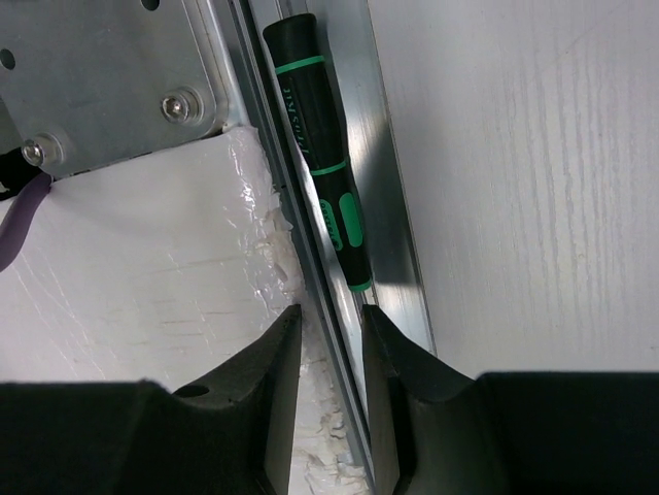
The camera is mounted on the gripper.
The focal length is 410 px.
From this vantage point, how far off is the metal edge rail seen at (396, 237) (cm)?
Close to 13.9 centimetres.
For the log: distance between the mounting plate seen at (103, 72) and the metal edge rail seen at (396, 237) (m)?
That's roughly 0.108 metres.
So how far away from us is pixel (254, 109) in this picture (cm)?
Around 13.2 centimetres.
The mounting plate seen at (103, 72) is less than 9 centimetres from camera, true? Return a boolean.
false
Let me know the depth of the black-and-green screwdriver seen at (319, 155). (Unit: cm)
The depth is 13.5 centimetres.
